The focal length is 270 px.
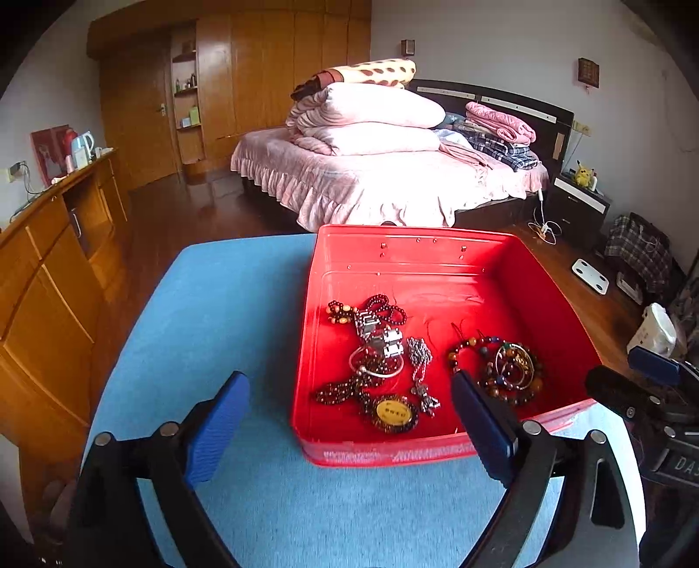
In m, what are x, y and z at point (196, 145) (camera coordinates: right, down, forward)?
(-1.831, -1.816, 2.442)

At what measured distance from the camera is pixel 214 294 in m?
0.297

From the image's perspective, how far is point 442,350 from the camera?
0.806 feet

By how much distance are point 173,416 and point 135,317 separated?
3.799ft

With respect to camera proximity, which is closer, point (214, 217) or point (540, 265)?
point (540, 265)

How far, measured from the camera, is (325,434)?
0.601 feet

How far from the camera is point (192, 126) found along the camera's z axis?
2.225 meters

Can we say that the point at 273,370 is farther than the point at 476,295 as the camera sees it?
No

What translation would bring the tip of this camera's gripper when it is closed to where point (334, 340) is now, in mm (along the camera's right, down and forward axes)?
(-14, 6, 122)

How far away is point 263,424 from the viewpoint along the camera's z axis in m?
0.189

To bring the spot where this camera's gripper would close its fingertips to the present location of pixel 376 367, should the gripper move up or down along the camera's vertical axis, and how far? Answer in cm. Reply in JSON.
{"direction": "down", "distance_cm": 2.1}

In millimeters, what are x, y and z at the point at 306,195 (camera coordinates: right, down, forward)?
(-178, -422, 1040)

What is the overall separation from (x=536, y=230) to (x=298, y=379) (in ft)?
6.884

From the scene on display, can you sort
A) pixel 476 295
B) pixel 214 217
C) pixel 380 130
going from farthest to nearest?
1. pixel 214 217
2. pixel 380 130
3. pixel 476 295

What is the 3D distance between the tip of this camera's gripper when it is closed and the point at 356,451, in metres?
0.050

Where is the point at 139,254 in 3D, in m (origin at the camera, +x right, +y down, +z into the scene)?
(-1.407, -0.288, 1.370)

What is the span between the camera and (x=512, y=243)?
0.289 metres

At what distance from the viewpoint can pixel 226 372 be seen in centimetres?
22.3

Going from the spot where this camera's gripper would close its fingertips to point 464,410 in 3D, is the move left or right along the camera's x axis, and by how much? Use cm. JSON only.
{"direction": "right", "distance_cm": 4.6}

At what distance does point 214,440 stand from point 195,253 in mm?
369

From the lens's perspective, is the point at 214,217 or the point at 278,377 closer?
the point at 278,377

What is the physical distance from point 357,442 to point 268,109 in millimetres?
3466

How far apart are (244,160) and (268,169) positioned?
539 millimetres

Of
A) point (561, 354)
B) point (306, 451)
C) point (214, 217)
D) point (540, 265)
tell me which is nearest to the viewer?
point (306, 451)

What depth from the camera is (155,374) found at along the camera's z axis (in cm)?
21.1

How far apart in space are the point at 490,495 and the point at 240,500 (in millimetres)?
186

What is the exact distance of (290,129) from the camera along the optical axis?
114.0cm
